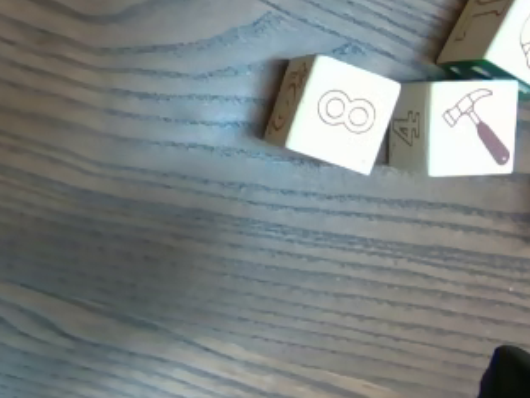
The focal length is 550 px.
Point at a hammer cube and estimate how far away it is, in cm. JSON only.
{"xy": [452, 123], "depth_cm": 17.3}
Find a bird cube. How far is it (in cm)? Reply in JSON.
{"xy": [525, 26], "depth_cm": 17.1}
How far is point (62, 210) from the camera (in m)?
0.193
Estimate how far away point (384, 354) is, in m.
0.215
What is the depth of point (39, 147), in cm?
18.9
